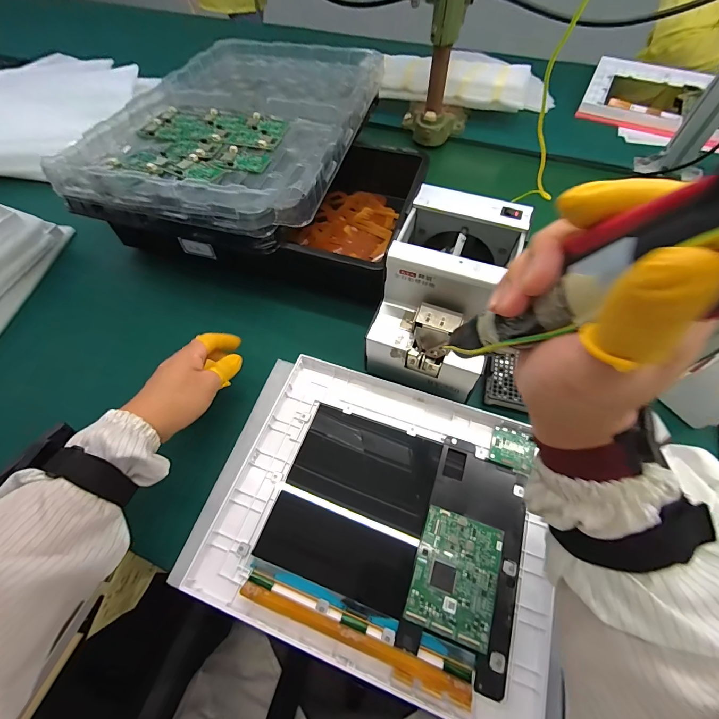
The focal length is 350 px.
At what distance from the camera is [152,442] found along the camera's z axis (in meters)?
0.32

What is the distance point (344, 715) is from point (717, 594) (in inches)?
19.24

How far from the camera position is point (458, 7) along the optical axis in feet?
1.74

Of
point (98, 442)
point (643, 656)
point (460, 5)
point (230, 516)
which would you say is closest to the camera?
point (643, 656)

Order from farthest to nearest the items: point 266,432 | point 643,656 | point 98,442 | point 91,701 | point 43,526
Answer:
point 91,701 > point 266,432 > point 98,442 > point 43,526 > point 643,656

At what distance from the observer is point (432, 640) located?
0.30 meters

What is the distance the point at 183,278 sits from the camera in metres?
0.74

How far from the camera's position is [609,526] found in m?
0.18

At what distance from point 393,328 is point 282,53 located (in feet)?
2.09

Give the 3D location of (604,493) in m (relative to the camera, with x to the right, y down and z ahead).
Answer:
(0.123, 0.067, 0.177)

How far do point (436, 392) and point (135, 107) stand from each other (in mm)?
581

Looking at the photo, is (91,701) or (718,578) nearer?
(718,578)

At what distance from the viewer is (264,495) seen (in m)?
0.37

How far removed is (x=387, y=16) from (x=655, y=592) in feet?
9.23

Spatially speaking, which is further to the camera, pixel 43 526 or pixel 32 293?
pixel 32 293

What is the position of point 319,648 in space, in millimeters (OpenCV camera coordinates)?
(-32, 236, 291)

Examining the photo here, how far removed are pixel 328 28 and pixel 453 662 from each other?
2809 millimetres

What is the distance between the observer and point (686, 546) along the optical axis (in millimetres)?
180

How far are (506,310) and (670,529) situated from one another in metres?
0.14

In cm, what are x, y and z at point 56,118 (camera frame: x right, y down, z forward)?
(-74.7, -59.3, 87.5)

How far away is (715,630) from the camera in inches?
6.69

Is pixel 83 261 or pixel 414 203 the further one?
pixel 83 261

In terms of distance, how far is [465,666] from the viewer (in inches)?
11.45
